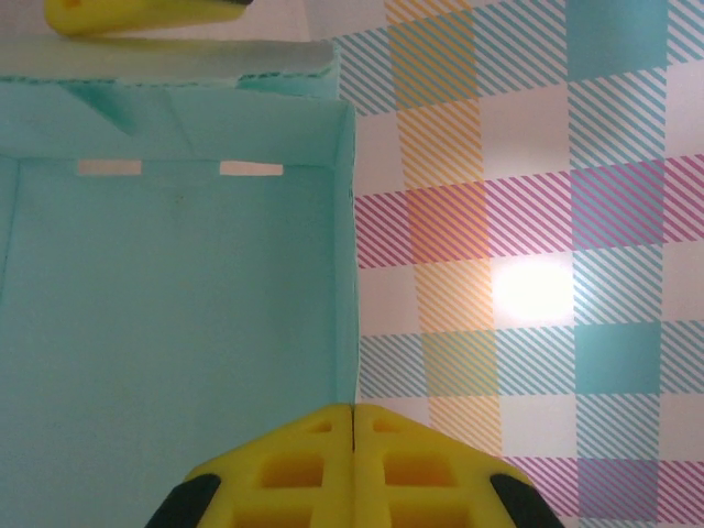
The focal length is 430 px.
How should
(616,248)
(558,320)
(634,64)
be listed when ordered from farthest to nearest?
(558,320) > (616,248) > (634,64)

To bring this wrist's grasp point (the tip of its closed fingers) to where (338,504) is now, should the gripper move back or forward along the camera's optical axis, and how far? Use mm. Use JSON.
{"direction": "back", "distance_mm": 35}

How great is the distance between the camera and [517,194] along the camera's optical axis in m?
0.47

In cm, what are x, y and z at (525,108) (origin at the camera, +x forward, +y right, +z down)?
(45.0, 18.7, -16.5)

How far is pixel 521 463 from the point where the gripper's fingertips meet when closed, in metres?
0.55

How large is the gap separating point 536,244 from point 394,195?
168 mm

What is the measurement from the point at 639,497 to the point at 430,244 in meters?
0.40

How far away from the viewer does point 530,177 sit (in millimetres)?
465

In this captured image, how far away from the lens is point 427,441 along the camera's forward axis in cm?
7.3

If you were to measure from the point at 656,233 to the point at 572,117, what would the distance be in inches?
5.99

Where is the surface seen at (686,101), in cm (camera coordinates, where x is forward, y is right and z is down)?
(41.9, 33.3, -16.0)

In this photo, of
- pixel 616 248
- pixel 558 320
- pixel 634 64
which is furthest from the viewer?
pixel 558 320

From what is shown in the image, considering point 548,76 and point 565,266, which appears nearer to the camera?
point 548,76

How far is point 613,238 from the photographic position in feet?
1.52

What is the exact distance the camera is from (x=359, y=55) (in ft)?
1.54

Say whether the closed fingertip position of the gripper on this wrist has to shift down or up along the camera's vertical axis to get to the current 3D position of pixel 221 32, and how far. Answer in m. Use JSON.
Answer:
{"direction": "up", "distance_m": 0.180}

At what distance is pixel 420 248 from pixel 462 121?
147mm

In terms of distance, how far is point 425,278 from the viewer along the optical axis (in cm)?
51.6

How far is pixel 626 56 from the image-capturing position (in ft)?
1.38

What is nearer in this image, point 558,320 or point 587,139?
point 587,139

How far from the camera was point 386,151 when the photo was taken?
48.9 cm

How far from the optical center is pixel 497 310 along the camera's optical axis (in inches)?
19.96

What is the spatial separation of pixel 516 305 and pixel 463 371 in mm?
105

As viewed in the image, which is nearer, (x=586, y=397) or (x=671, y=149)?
(x=671, y=149)

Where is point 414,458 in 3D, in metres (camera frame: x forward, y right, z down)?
(0.071, 0.011, 0.032)

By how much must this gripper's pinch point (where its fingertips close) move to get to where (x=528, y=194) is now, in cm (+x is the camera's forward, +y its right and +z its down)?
(37.7, 19.7, -11.3)

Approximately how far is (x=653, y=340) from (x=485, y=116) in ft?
1.02
